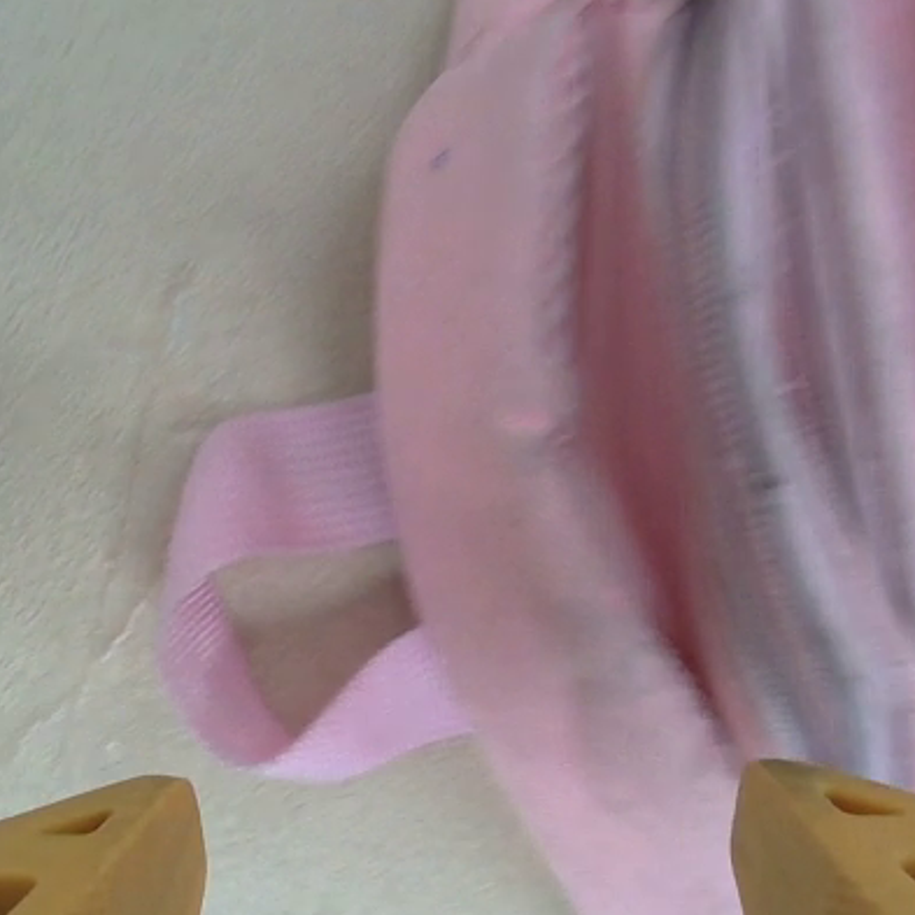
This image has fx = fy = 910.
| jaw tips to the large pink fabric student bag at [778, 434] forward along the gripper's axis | 3.6cm. |
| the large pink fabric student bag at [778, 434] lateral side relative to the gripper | Right. |
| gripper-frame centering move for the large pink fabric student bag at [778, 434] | Right: 4.0cm; up: 2.7cm. |
